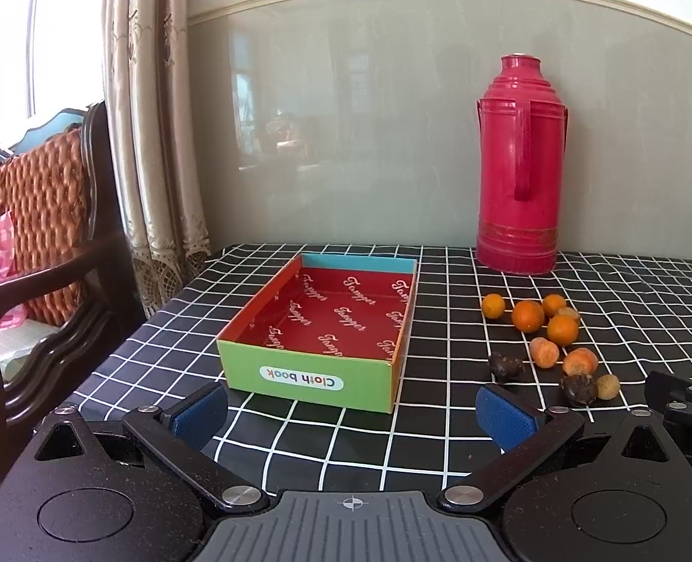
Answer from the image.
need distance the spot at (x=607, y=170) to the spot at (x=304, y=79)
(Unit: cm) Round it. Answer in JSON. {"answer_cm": 62}
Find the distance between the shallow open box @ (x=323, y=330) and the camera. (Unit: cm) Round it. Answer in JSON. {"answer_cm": 44}
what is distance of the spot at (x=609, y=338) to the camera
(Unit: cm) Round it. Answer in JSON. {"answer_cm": 38}
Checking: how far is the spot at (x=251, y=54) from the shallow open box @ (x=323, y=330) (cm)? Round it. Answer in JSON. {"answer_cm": 59}
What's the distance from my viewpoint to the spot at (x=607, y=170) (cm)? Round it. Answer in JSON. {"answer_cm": 59}
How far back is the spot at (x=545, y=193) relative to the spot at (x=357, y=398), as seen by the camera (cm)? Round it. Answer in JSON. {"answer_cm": 20}
